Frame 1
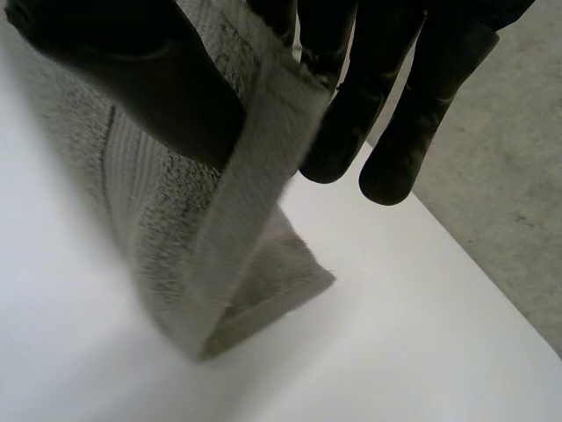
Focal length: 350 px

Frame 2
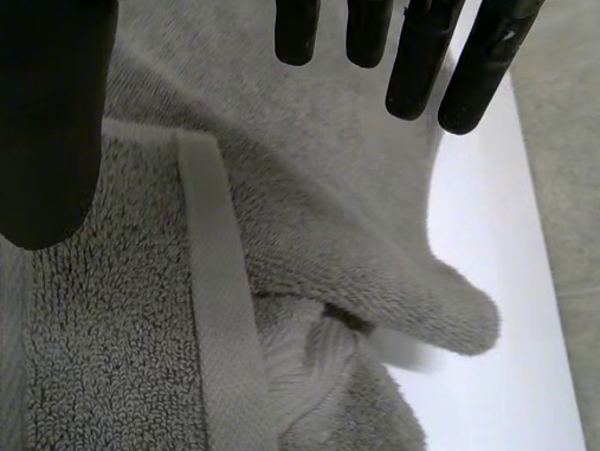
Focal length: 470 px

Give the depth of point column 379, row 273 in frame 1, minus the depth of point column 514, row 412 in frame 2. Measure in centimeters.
7.0
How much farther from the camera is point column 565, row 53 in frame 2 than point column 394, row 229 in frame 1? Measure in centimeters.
11.6
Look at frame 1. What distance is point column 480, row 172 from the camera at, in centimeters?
60.1
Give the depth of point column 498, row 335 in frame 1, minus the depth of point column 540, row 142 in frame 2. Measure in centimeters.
-13.4
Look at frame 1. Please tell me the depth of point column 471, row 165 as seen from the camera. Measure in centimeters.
61.0
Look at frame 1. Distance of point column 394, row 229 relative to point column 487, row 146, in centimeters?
21.8
